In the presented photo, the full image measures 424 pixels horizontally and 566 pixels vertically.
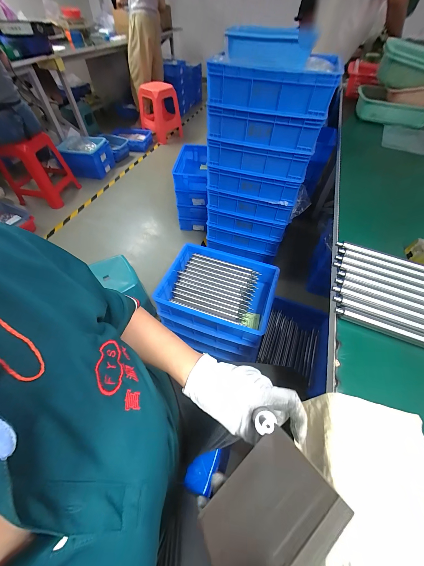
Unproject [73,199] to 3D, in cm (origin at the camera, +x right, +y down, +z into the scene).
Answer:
(-113.7, -68.6, 177.7)

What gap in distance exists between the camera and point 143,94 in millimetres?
2162

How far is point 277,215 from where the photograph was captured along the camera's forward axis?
0.969 metres

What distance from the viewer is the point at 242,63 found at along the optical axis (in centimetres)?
63.3

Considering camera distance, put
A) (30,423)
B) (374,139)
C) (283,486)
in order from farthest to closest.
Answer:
(374,139) → (283,486) → (30,423)

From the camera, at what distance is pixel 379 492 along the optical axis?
0.234m

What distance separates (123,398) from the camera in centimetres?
19.3

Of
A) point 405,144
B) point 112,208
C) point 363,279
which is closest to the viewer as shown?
point 363,279

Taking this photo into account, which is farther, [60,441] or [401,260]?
[401,260]

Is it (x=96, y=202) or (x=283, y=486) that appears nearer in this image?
(x=283, y=486)

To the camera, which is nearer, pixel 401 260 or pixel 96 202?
pixel 401 260

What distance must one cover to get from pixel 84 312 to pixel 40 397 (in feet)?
0.239

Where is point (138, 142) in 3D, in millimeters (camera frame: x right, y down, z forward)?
(-735, -1415, 2185)

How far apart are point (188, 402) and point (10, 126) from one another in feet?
6.085

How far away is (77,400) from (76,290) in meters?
0.097

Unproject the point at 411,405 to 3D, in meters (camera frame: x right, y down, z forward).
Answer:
(0.267, 0.164, 0.291)

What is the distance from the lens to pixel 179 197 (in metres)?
1.365

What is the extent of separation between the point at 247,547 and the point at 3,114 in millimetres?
2032

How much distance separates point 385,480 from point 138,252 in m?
1.500

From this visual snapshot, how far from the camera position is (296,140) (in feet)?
2.381

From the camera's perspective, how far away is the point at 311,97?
608 mm

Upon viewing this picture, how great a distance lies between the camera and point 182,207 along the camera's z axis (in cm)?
142.7

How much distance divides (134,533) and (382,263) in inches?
19.83
